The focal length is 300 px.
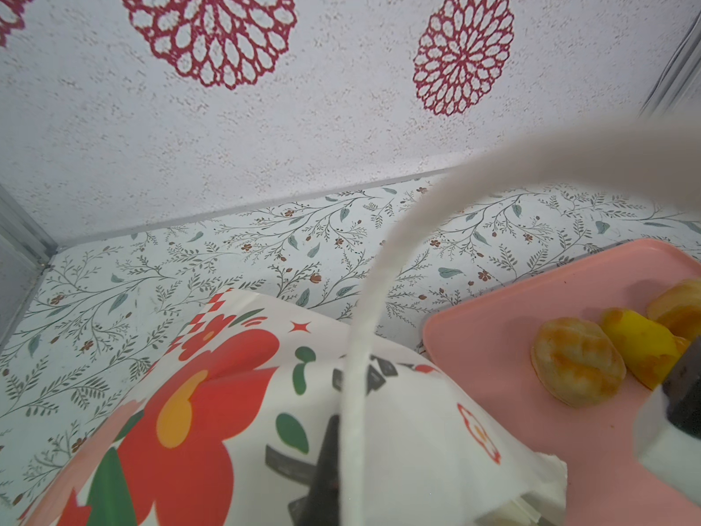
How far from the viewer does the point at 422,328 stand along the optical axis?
0.354 metres

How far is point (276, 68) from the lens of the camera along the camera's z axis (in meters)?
0.427

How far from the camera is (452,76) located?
499 mm

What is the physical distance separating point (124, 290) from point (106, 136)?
8.32 inches

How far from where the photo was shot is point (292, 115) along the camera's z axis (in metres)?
0.475

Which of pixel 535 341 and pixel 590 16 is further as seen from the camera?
pixel 590 16

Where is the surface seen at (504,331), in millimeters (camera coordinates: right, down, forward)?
(177, 74, 344)

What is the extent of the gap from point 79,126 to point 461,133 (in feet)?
2.024

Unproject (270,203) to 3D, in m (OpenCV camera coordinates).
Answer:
(-0.146, -0.100, 0.536)

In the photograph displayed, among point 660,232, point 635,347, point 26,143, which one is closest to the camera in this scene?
point 635,347

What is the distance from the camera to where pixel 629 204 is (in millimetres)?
484

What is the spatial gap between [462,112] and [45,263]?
2.493 feet

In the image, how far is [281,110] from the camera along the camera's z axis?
0.465 meters

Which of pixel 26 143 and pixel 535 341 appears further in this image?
pixel 26 143

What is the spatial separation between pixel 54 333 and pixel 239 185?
316 mm

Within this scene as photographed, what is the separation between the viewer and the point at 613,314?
32.7cm

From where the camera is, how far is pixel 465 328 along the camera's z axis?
1.138ft

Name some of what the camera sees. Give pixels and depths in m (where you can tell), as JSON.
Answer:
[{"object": "round roll", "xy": [576, 361], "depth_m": 0.277}, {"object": "cord handle", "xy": [363, 329]}]
